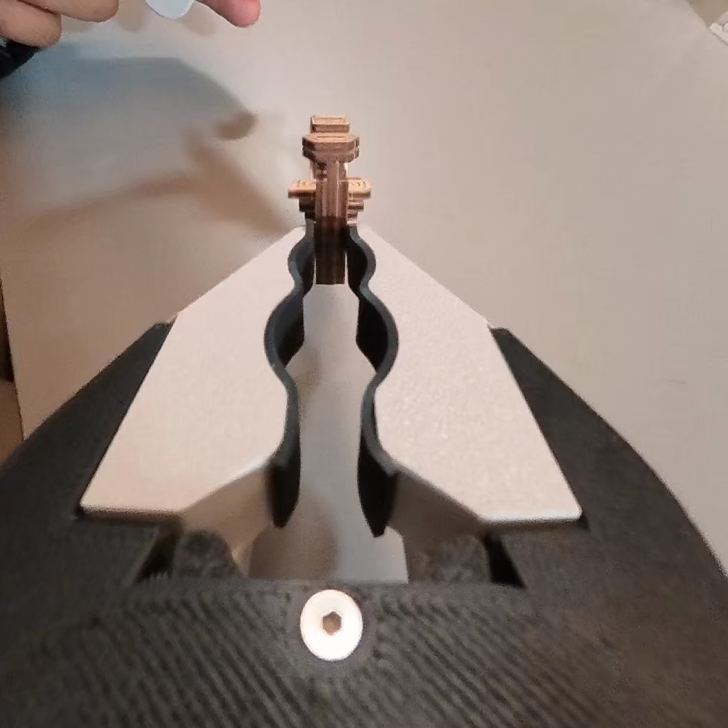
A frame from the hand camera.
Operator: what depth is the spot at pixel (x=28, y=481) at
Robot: 2.7 inches
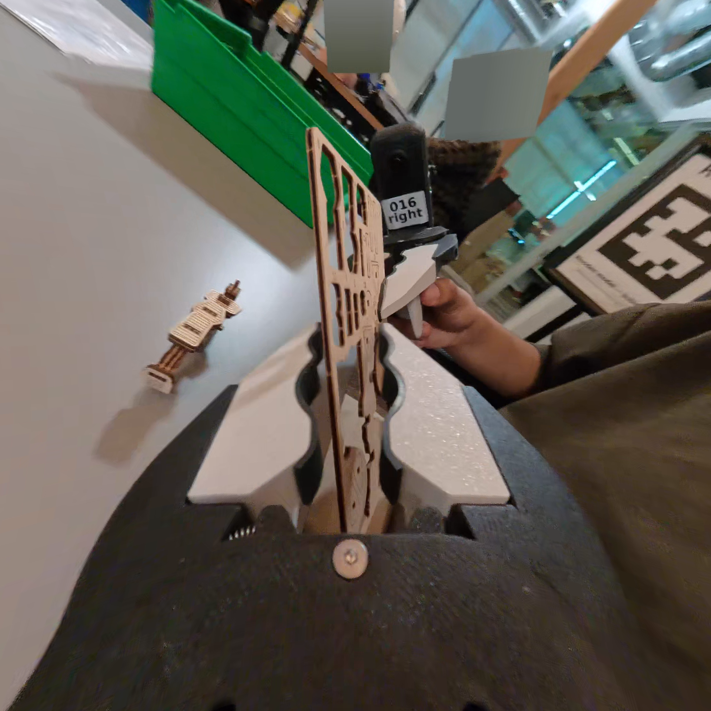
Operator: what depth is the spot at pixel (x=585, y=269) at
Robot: 24.1 inches
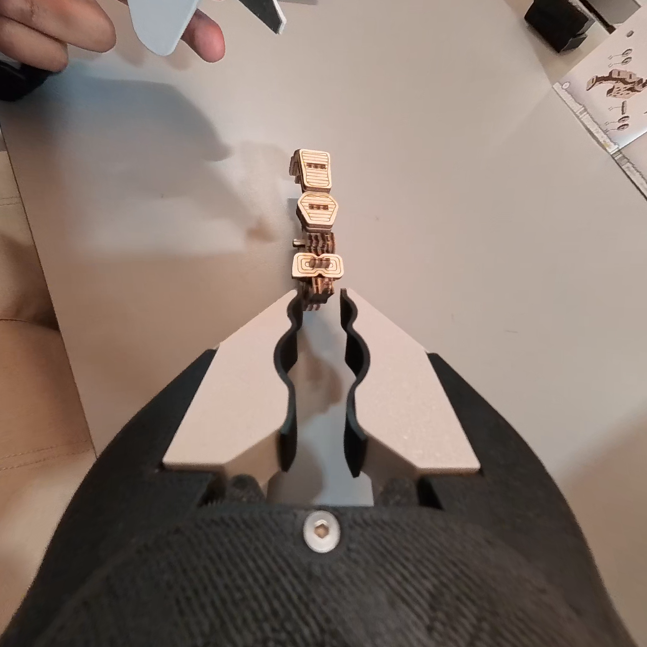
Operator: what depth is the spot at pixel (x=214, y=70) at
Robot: 8.1 inches
